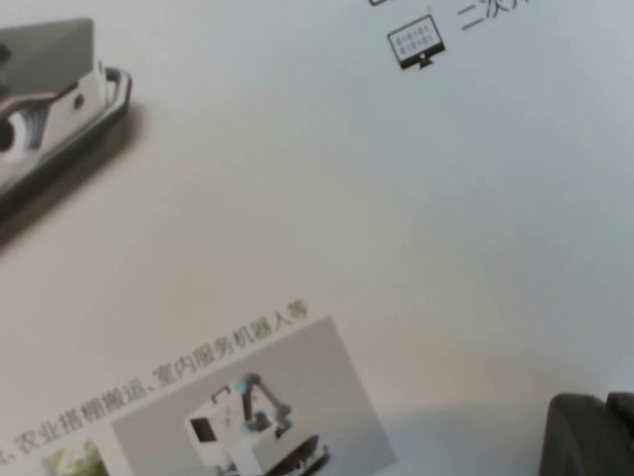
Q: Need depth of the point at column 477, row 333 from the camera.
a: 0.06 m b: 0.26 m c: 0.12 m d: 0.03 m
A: c
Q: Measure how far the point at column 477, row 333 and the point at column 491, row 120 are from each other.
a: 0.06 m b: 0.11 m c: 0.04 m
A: c
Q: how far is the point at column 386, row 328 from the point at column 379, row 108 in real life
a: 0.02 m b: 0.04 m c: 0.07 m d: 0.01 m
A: b
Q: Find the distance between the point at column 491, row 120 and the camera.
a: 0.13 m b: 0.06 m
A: a
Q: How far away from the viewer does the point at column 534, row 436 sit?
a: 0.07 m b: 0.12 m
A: b
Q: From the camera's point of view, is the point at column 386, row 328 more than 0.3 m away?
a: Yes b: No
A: b
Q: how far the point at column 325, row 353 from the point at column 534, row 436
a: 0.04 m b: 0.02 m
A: a
